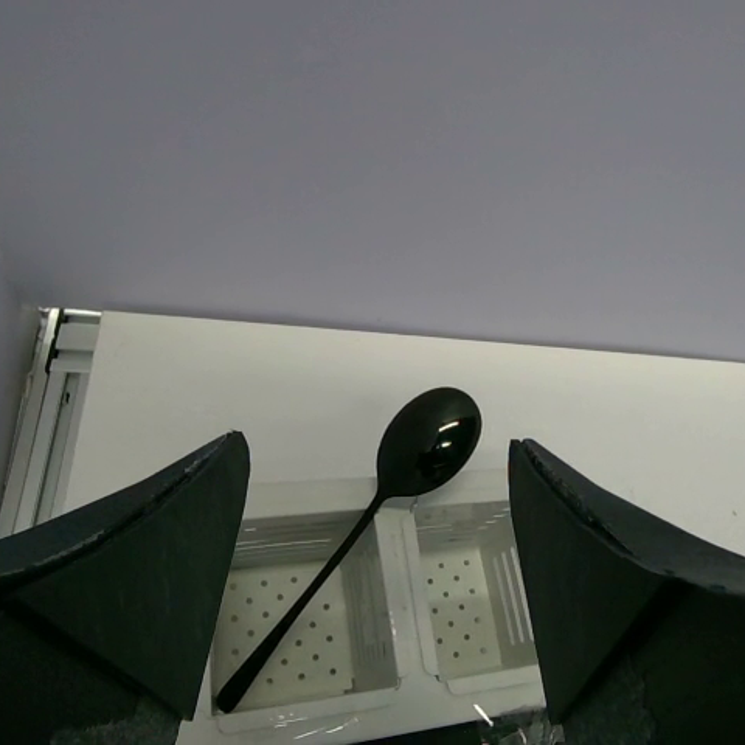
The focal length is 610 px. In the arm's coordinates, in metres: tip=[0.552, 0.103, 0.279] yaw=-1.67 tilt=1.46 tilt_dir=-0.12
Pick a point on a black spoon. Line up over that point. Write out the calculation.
Black spoon: at (430, 438)
Spot straight below the gripper: (305, 602)
Offset right in the picture ≈ 0.041 m
Offset up in the picture ≈ 0.055 m
Picture right, in the arm's axes = (cos(yaw), sin(yaw)) = (cos(-1.67), sin(-1.67)) = (-0.099, -0.995)
Picture up, in the arm's axes = (-sin(yaw), cos(yaw)) = (0.995, -0.099)
Move = offset right * picture right + offset up * picture up = 0.041 * (-0.099, -0.995) + 0.055 * (0.995, -0.099) = (0.051, -0.046) m
New position = tip + move = (0.552, 0.103) + (0.051, -0.046) = (0.603, 0.057) m
Length of the move = sqrt(0.051^2 + (-0.046)^2) = 0.069 m
Lined up already (within 0.02 m)? 0.069 >= 0.02, so no
